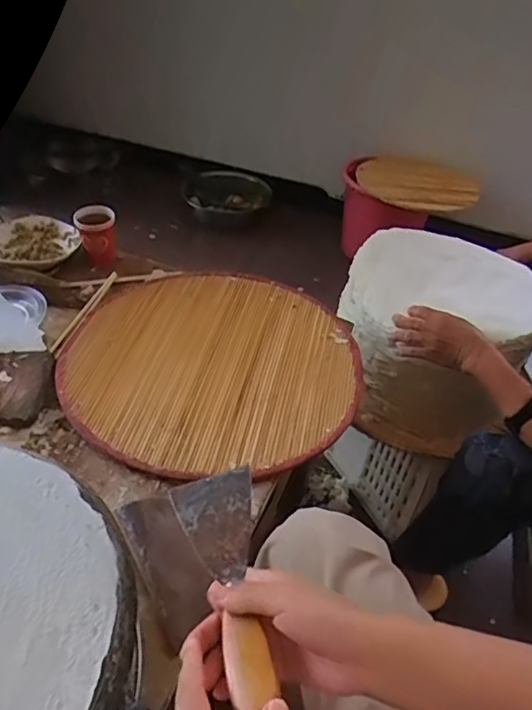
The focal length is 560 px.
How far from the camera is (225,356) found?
869 millimetres

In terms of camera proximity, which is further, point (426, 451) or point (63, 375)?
point (426, 451)

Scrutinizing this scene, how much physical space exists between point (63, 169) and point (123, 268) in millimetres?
1721

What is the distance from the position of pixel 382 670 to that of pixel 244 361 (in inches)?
22.46

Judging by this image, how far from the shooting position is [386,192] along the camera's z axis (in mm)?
1950

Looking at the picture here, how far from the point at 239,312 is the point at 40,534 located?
1.810ft

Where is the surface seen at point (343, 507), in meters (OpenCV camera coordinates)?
(0.162, 0.319, 1.172)

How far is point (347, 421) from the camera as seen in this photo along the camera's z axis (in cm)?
77.8

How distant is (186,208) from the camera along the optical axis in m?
2.163

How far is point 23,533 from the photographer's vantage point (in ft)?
1.529

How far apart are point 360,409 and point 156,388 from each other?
0.411 metres

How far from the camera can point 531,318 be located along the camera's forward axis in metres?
1.045

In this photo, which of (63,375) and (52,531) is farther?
(63,375)

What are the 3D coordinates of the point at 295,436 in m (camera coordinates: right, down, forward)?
(0.039, 0.108, 0.745)

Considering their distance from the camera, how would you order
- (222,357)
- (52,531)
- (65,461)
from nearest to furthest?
(52,531) → (65,461) → (222,357)

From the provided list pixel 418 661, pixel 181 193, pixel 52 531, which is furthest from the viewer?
pixel 181 193

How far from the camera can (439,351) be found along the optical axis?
0.875 metres

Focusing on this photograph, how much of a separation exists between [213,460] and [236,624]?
1.165 feet

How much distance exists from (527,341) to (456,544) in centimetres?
34.6

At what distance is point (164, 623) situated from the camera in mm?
555

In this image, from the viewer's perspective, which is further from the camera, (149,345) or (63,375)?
(149,345)

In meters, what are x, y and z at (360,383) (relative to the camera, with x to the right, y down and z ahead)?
(0.142, 0.043, 0.848)

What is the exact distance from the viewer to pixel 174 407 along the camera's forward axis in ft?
2.542
